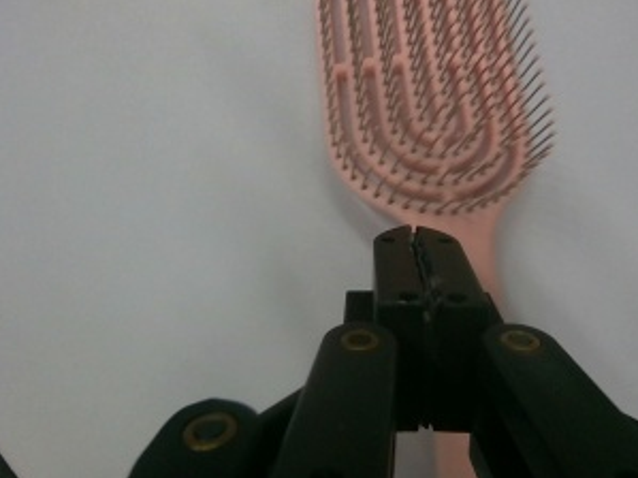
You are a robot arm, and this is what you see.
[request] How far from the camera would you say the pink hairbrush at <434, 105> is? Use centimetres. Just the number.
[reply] 15.5
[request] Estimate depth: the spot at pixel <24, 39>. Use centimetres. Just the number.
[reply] 17.1
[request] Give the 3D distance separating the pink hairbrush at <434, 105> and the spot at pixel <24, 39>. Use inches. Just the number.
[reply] 5.6
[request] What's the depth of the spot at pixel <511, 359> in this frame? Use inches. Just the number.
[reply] 2.5
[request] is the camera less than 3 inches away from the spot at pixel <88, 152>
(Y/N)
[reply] N.
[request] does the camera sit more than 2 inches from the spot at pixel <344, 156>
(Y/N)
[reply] Y.
